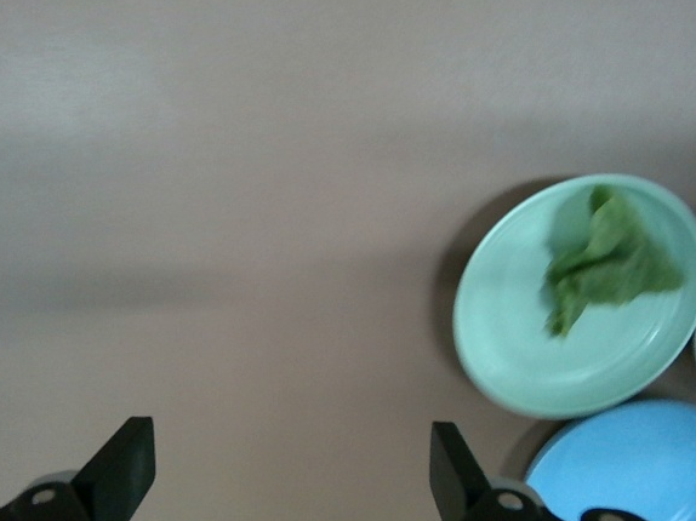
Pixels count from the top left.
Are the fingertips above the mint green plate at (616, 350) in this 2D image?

No.

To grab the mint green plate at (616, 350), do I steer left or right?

Right.

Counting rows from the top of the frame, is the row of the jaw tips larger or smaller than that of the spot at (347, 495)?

Smaller.

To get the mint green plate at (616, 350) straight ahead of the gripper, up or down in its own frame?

Down.

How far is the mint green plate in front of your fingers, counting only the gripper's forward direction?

21.3cm.

